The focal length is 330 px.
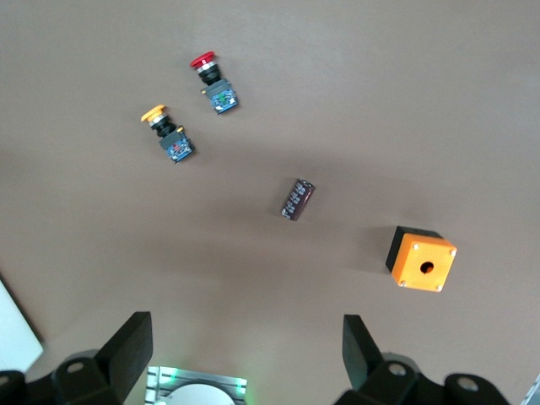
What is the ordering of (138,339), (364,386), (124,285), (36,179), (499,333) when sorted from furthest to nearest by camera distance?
1. (499,333)
2. (124,285)
3. (36,179)
4. (138,339)
5. (364,386)

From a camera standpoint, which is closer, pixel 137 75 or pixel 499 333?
pixel 137 75

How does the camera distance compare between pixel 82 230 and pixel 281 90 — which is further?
pixel 82 230

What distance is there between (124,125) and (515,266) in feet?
2.287

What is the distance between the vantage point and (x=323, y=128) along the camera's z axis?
1.616 ft

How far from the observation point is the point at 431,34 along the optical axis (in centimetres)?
45.2

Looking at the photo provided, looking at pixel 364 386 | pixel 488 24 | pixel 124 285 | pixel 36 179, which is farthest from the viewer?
pixel 124 285

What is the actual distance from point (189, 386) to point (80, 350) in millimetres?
222

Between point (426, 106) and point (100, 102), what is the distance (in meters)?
0.483

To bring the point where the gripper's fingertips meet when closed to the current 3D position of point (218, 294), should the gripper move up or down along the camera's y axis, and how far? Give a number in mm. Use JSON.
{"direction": "down", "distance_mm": 104}

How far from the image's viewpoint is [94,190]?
0.522 metres

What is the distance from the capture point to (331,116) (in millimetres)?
487

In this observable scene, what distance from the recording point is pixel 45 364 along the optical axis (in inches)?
25.04

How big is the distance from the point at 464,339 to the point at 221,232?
508mm

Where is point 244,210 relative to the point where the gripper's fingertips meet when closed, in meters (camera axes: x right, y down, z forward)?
(-0.034, -0.049, 0.370)

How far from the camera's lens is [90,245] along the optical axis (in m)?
0.553

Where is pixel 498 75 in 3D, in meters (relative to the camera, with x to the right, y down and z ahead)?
(0.329, -0.187, 0.470)

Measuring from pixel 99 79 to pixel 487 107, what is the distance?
57.3cm

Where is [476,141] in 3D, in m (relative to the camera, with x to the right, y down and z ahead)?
(0.316, -0.097, 0.500)

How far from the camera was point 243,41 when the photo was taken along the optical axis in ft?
1.489

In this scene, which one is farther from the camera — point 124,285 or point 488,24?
point 124,285

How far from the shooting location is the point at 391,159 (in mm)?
509

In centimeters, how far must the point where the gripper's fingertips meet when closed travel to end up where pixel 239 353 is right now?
52.3

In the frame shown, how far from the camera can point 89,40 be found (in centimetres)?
45.1

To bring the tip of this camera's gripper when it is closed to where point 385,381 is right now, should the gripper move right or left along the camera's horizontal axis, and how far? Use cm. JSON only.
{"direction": "right", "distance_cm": 4.6}

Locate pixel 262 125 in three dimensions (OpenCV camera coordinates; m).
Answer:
(-0.014, -0.118, 0.490)

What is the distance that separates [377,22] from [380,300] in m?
0.454
